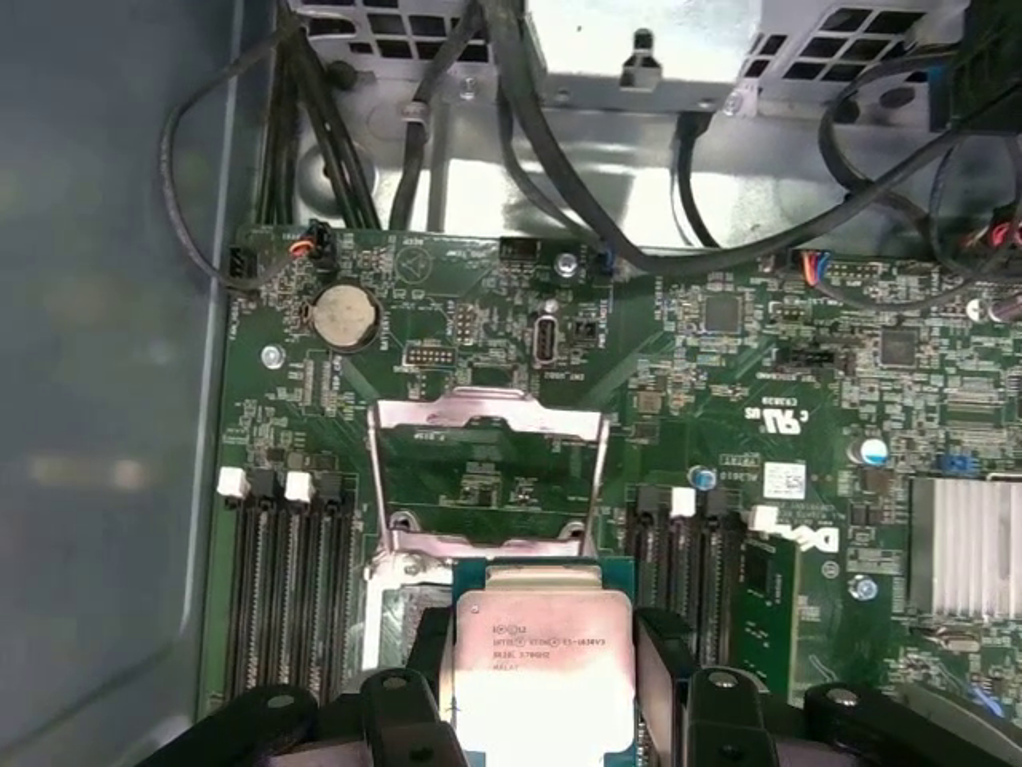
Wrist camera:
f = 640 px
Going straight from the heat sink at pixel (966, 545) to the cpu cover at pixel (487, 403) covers 6.0 in.
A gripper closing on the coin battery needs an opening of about 0.9 in.
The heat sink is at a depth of 7.5 in.
